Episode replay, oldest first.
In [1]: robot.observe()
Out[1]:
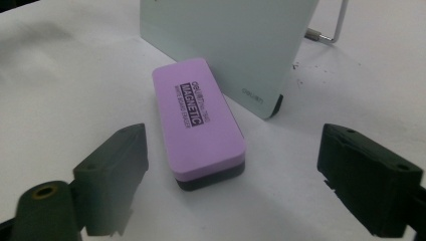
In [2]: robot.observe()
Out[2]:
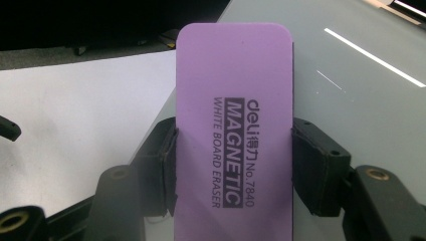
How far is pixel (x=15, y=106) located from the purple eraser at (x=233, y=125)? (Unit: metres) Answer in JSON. {"answer_m": 0.380}
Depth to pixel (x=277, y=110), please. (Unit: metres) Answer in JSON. {"answer_m": 0.080}
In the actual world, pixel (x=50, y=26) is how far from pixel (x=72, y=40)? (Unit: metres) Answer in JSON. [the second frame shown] {"answer_m": 0.111}
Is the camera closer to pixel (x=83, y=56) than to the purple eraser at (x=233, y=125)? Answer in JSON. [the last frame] {"answer": false}
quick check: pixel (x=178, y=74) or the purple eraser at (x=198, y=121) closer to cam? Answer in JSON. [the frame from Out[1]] {"answer": "purple eraser at (x=198, y=121)"}
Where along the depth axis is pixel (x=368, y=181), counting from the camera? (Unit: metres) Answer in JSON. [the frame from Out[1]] {"answer_m": 0.071}
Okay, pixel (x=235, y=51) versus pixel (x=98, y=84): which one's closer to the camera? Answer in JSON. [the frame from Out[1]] {"answer": "pixel (x=235, y=51)"}
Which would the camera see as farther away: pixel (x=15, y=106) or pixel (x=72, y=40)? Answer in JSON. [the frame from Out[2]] {"answer": "pixel (x=72, y=40)"}
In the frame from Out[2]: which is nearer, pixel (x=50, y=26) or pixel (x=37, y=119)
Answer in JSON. {"answer": "pixel (x=37, y=119)"}
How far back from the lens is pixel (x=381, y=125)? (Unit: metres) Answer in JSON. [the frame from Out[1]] {"answer_m": 0.167}
